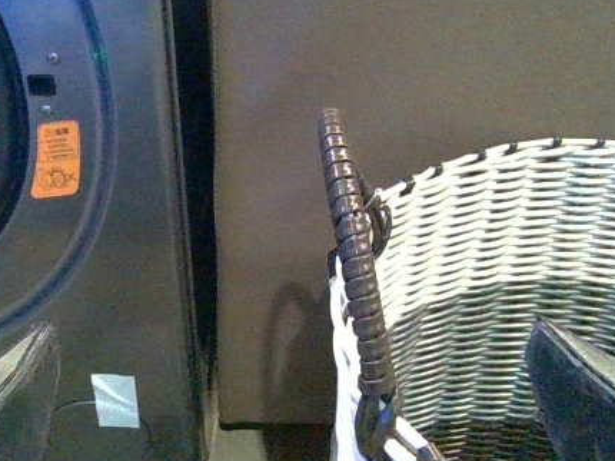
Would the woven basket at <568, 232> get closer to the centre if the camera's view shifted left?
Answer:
no
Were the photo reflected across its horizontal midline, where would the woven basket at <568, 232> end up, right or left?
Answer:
right
